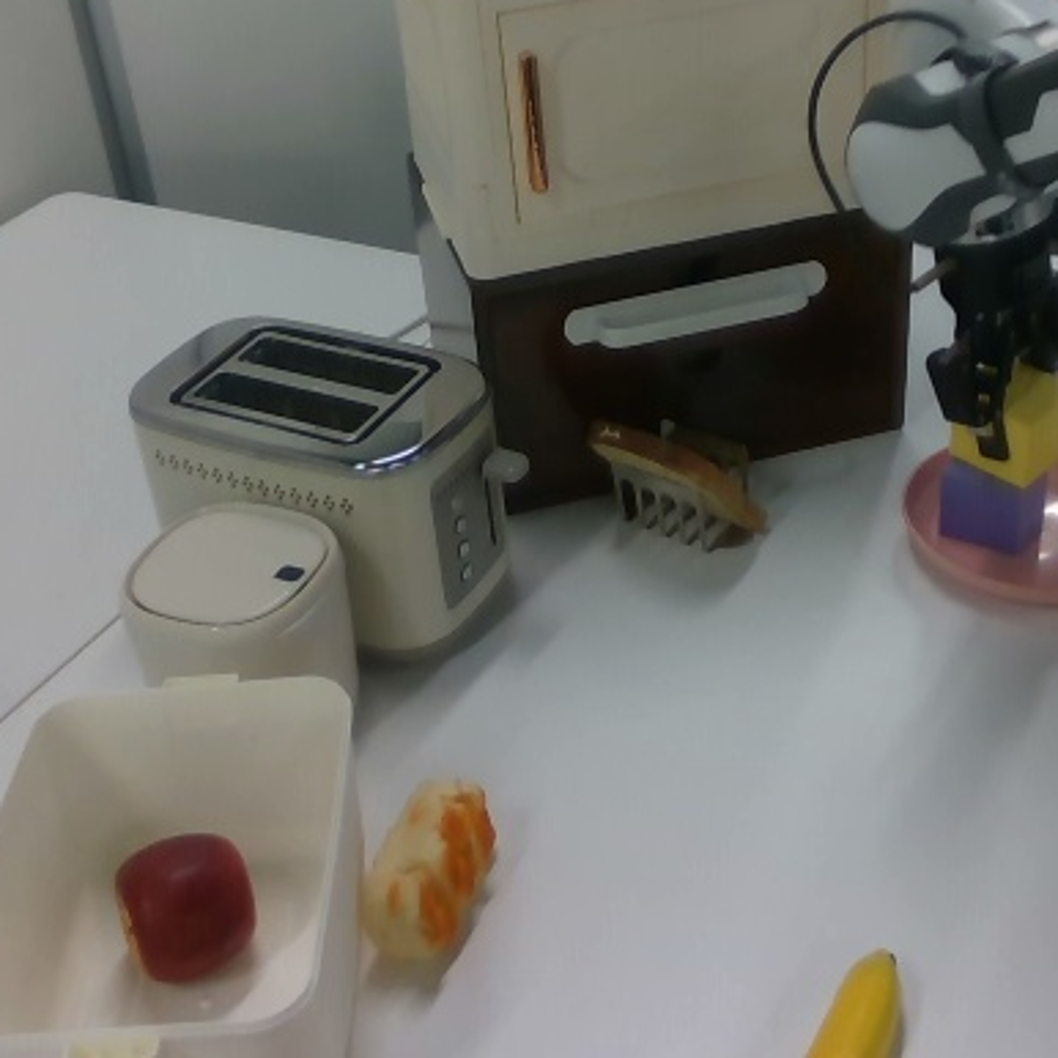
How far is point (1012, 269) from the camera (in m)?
1.106
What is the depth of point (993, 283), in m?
1.112
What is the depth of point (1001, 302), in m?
1.118
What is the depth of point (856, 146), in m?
0.977
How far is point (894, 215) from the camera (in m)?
0.972
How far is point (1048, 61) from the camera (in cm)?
82.9
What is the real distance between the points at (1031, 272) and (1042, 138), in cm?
27.9
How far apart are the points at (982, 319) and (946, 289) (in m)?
0.032
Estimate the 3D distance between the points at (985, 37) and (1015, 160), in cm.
17.0
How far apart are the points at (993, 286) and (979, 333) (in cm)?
3.7
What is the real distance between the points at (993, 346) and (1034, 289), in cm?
5.1
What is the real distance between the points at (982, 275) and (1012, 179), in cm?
23.6
